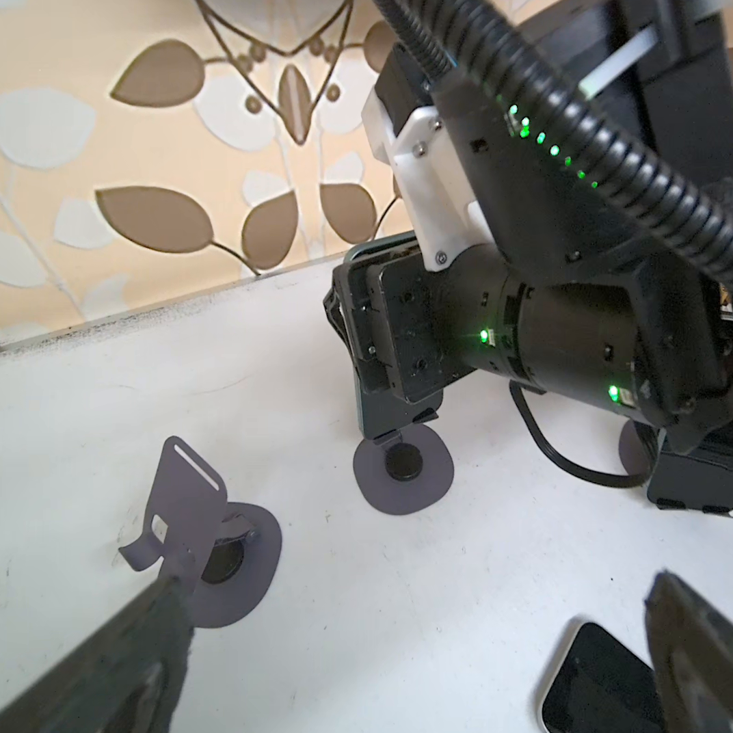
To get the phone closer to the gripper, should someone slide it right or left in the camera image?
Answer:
left
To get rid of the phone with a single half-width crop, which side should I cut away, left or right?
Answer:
right
